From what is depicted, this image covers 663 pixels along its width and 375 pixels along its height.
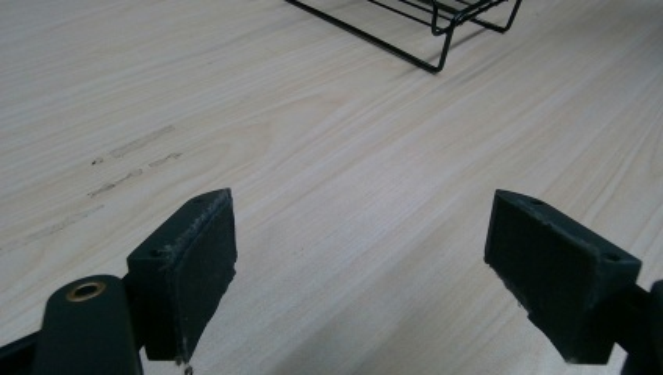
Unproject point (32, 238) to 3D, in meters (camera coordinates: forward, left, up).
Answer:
(0.171, 0.152, -0.026)

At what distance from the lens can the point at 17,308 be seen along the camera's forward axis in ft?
0.490

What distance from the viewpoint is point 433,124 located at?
23.0 cm

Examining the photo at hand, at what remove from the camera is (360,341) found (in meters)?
0.143

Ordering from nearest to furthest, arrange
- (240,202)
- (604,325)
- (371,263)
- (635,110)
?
(604,325)
(371,263)
(240,202)
(635,110)

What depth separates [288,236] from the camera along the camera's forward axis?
0.571 feet

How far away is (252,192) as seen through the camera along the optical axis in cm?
19.1

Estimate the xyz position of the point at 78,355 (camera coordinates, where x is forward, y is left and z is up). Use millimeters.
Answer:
(47, 36, -24)

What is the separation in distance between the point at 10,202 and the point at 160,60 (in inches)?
5.82

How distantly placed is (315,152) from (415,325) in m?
0.114

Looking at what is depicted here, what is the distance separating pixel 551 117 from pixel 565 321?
209mm

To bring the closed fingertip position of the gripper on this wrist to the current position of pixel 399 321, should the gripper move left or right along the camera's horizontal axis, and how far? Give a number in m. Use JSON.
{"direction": "right", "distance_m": 0.020}

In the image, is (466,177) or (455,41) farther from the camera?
(455,41)

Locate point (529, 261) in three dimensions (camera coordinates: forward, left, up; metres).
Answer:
(0.083, -0.049, -0.018)

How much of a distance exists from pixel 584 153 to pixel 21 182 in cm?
34.0

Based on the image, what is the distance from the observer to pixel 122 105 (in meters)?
0.237

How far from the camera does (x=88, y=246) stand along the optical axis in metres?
0.169

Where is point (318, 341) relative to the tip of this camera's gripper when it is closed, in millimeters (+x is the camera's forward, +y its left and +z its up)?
(30, 15, -58)

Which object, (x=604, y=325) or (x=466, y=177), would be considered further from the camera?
(x=466, y=177)

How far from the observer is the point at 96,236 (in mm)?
172

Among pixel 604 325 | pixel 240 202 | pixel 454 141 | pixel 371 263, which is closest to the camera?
pixel 604 325

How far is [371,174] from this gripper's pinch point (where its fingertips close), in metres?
0.090

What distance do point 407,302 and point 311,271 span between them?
0.152 feet

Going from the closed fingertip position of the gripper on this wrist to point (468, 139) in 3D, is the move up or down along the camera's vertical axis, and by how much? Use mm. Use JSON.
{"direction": "up", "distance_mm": 39}

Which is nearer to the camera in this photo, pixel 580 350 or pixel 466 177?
pixel 580 350

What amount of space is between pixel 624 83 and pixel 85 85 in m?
0.414

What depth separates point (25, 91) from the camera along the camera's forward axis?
24.5cm
